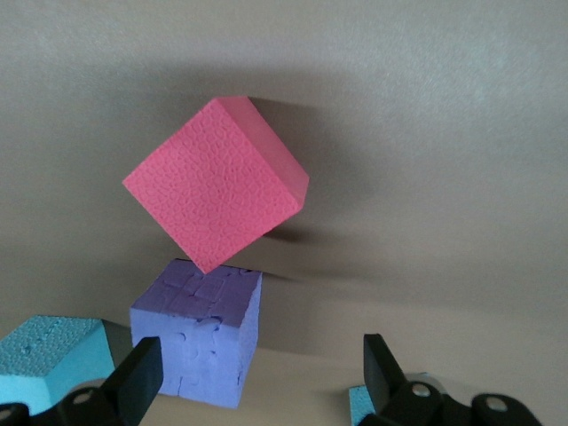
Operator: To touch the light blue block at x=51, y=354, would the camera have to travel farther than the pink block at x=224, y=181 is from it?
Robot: Yes.
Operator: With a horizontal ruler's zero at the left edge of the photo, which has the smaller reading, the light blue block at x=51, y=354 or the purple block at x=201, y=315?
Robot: The light blue block.
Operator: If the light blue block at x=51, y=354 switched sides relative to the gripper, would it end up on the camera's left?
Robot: No.
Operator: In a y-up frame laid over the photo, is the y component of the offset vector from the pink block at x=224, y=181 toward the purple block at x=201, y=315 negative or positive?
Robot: Negative.
